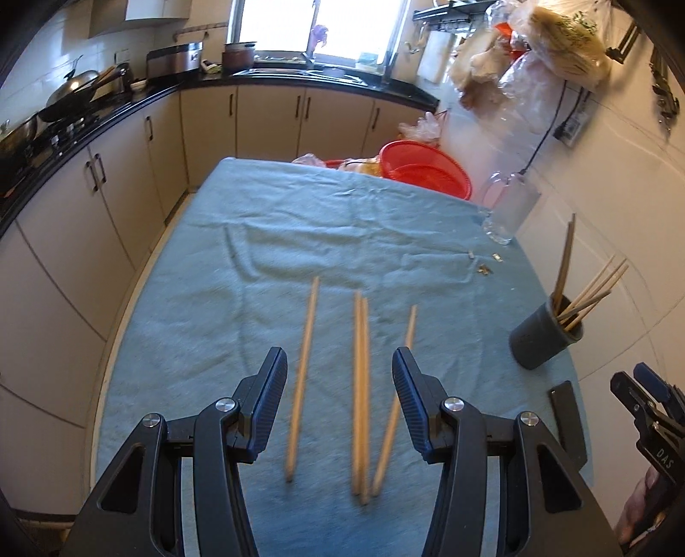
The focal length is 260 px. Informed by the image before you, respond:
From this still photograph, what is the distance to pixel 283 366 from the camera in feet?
0.375

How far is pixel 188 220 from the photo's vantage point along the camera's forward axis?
1.161 ft

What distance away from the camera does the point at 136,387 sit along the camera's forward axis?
197 millimetres

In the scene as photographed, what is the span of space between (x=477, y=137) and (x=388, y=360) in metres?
0.996

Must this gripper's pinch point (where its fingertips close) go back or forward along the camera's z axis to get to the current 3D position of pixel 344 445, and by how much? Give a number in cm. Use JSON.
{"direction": "forward", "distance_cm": 8.9}

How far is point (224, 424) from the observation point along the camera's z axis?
68mm

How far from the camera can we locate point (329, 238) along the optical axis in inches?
15.39

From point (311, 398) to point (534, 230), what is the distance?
0.722 meters

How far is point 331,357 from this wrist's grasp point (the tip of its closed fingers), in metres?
0.151

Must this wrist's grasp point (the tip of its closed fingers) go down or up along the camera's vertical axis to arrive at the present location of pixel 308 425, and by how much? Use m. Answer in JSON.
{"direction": "down", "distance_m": 0.099}

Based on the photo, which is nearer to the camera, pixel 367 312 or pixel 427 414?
pixel 427 414

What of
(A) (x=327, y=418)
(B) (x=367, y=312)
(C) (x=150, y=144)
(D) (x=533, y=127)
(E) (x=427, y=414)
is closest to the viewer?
(E) (x=427, y=414)

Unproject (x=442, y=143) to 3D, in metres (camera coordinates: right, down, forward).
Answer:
(0.510, -0.709, 1.103)

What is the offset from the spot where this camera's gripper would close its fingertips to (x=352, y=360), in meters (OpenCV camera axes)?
(0.014, 0.046, 0.148)

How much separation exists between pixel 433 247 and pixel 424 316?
0.150 metres

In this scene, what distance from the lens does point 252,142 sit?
128.5 centimetres

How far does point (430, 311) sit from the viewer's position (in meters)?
0.343

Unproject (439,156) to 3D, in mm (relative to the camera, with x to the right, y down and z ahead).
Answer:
(377, -488, 859)

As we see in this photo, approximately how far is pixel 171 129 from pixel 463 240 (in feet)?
4.899

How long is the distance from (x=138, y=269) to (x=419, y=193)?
128.3 cm

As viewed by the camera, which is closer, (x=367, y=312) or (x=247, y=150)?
(x=367, y=312)

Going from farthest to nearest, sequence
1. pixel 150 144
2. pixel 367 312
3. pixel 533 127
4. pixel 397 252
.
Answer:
pixel 150 144 > pixel 533 127 > pixel 397 252 > pixel 367 312

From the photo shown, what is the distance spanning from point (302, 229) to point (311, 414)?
26.3 centimetres

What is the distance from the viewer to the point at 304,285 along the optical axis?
327 mm

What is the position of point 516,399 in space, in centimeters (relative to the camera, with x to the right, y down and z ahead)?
(24.5, 15.7, 27.8)

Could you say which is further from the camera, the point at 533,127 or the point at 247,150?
the point at 247,150

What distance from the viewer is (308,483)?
0.189 meters
